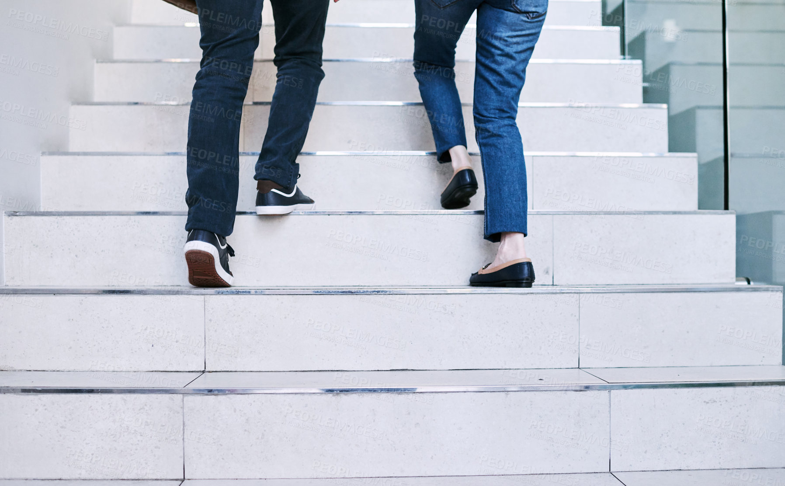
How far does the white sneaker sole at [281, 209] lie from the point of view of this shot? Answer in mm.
1566 millimetres
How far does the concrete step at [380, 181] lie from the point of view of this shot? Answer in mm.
1818 millimetres
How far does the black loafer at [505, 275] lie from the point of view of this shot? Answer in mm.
1502 millimetres
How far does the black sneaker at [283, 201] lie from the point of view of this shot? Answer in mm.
1582 millimetres
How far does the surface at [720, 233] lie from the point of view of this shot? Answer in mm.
1620 millimetres
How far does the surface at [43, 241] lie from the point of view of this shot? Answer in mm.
1569 millimetres
